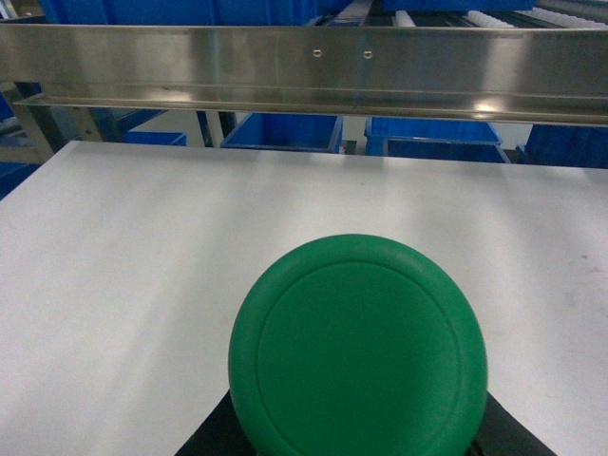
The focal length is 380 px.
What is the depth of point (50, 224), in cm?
46.5
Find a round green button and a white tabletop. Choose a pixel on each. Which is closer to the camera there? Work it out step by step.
Round green button: pixel (358, 347), depth ~ 6.3 cm
White tabletop: pixel (123, 247), depth ~ 42.5 cm
Comparison: 6.3 < 42.5
Answer: round green button
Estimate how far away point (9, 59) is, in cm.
48.2
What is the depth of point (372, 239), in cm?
6.7
